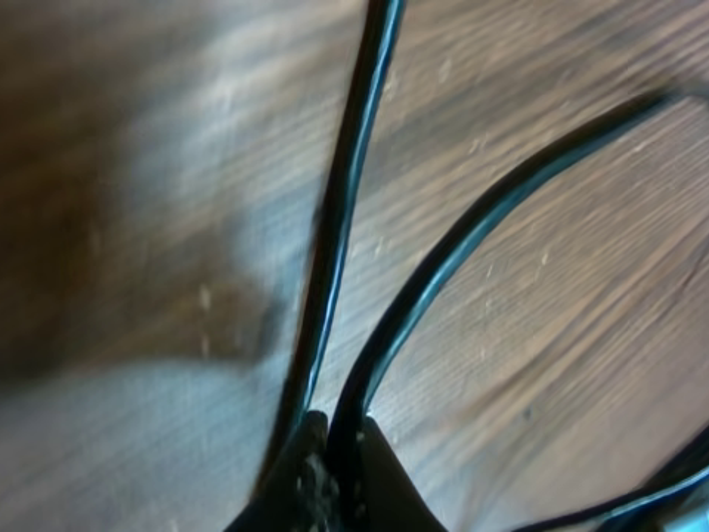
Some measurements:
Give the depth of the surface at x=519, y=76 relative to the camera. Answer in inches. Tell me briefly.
Depth: 4.2 inches.

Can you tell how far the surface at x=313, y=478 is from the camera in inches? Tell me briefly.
Looks like 3.0 inches.

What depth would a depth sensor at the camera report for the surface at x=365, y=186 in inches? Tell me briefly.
Approximately 3.9 inches.

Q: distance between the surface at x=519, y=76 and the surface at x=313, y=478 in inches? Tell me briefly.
roughly 3.6 inches

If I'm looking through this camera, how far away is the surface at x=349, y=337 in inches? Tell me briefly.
Looks like 4.5 inches.

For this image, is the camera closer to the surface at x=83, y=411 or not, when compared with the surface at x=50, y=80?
no

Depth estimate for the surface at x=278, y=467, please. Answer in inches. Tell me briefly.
It's about 2.7 inches away.

